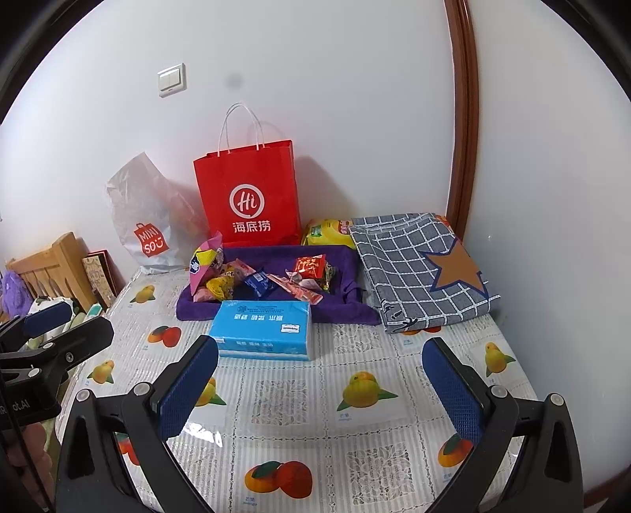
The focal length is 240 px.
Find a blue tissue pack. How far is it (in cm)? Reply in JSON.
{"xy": [261, 330], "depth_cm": 33.9}
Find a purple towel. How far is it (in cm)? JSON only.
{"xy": [342, 307], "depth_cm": 40.6}
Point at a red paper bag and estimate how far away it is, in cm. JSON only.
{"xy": [248, 193], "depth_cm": 50.7}
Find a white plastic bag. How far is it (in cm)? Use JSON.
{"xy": [161, 230], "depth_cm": 49.2}
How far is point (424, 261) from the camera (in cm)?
51.7
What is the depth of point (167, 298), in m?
0.480
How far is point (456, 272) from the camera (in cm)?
46.8
